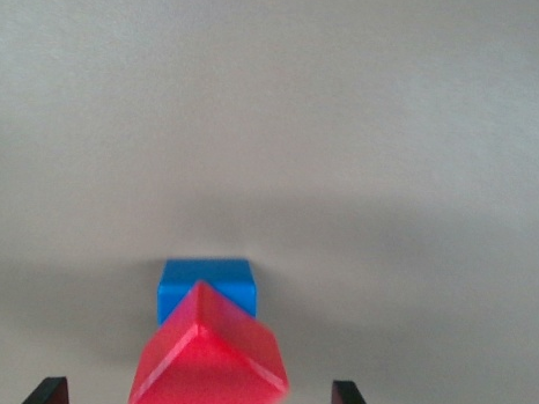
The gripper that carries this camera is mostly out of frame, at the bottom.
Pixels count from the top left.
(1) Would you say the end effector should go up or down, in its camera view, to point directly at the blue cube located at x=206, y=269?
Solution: up
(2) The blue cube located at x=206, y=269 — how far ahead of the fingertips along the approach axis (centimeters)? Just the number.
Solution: 9.1
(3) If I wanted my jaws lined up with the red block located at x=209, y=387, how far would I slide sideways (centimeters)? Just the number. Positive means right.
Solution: 0.1
